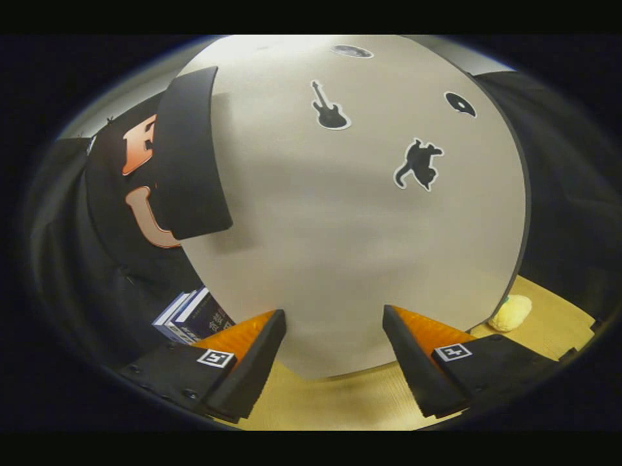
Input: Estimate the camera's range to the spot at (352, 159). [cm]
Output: 11 centimetres
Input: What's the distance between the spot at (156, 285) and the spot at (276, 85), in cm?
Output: 84 centimetres
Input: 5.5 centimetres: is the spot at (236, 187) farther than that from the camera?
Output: Yes
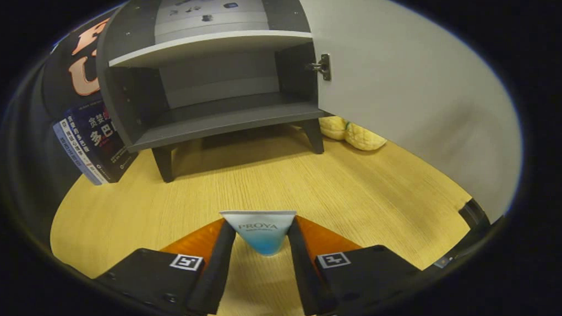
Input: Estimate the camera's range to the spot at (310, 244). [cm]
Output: 11 centimetres
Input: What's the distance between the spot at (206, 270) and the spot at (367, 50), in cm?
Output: 32 centimetres
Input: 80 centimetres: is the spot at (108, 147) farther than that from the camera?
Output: No
